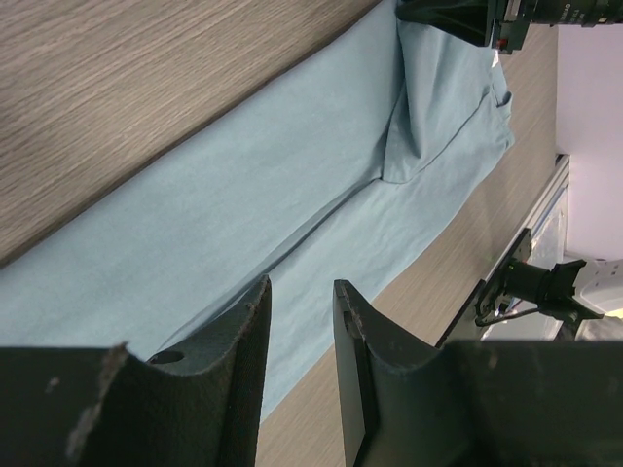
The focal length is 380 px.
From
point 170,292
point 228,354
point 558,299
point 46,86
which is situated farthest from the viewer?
point 558,299

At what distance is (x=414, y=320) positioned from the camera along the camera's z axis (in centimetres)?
49.7

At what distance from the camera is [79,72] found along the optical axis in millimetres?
190

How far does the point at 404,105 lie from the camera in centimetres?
36.1

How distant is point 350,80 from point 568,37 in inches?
20.82

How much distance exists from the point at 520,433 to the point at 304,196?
0.936ft

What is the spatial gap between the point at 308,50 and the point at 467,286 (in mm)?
450

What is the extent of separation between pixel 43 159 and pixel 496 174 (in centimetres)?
55.7

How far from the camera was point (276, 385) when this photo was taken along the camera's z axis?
34.3cm

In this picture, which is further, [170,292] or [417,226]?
[417,226]

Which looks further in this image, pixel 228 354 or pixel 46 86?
pixel 46 86

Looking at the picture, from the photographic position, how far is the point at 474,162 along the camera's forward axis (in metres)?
0.467

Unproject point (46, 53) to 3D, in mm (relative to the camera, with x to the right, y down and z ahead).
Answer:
(-127, -87, 180)

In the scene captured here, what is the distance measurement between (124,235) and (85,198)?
0.029m

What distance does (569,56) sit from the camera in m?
0.636

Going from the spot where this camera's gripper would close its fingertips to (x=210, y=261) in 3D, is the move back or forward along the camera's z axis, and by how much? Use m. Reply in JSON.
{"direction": "forward", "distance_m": 0.116}

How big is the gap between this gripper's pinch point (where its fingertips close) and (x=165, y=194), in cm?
12.6

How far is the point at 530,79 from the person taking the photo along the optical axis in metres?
0.566

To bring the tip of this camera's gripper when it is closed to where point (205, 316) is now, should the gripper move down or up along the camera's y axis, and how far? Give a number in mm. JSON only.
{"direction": "down", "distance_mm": 40}

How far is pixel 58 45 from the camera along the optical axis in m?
0.183

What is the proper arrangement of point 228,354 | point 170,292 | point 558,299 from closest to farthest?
point 228,354, point 170,292, point 558,299

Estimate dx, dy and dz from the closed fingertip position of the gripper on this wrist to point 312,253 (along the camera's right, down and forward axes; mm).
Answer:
(4, -3, 180)

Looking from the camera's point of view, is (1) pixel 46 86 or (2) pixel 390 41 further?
(2) pixel 390 41

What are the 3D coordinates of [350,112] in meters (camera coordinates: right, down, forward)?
(0.033, -0.104, 0.323)

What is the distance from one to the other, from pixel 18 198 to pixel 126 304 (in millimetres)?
81

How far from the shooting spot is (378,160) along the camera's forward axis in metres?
0.361

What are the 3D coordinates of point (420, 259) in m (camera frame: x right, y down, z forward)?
(0.132, 0.029, 0.469)
